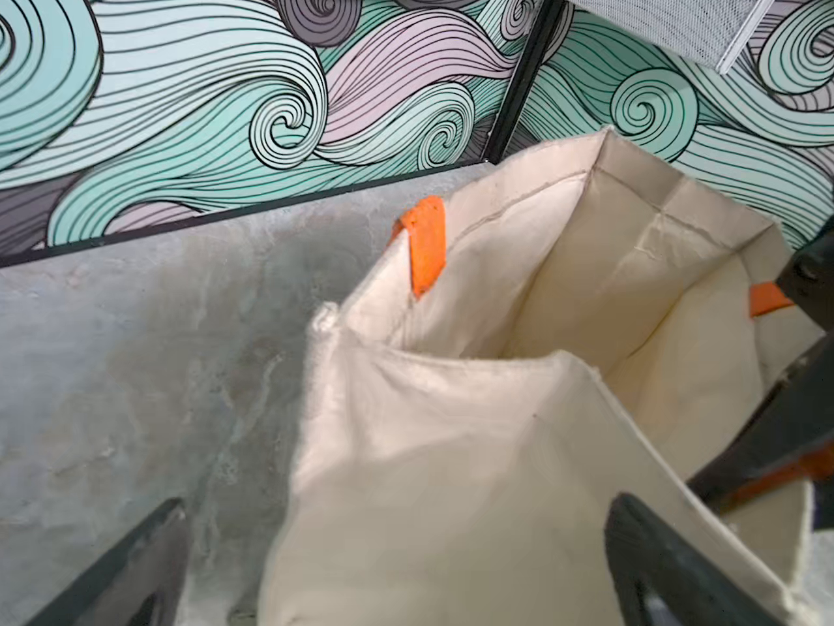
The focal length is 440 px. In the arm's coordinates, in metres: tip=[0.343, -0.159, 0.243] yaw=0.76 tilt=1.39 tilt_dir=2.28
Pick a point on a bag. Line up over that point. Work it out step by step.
Bag: at (574, 369)
Spot straight below the gripper: below the picture
Gap right in the picture ≈ 0.055 m
Gap up in the picture ≈ 0.042 m
Picture right, in the arm's axes = (cos(yaw), sin(yaw)) = (cos(0.76), sin(0.76)) = (0.725, 0.689)
Picture up, in the arm's axes = (-sin(yaw), cos(yaw)) = (-0.689, 0.725)
Move = gap right × picture right + gap up × picture up = 0.055 × (0.725, 0.689) + 0.042 × (-0.689, 0.725) = (0.011, 0.068) m
New position = tip + move = (0.343, -0.159) + (0.011, 0.068) = (0.354, -0.091) m
Distance to move = √(0.011² + 0.068²) = 0.069 m
Already lined up (within 0.02 m)? 0.069 ≥ 0.02, so no
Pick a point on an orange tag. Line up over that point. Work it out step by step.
Orange tag: at (422, 220)
Spot straight below the gripper: below the picture
Gap right in the picture ≈ 0.013 m
Gap up in the picture ≈ 0.119 m
Picture right, in the arm's axes = (cos(yaw), sin(yaw)) = (cos(0.76), sin(0.76)) = (0.725, 0.689)
Picture up, in the arm's axes = (-sin(yaw), cos(yaw)) = (-0.689, 0.725)
Move = gap right × picture right + gap up × picture up = 0.013 × (0.725, 0.689) + 0.119 × (-0.689, 0.725) = (-0.073, 0.095) m
New position = tip + move = (0.343, -0.159) + (-0.073, 0.095) = (0.270, -0.064) m
Distance to move = √((-0.073)² + 0.095²) = 0.120 m
Already lined up (within 0.02 m)? 0.120 ≥ 0.02, so no
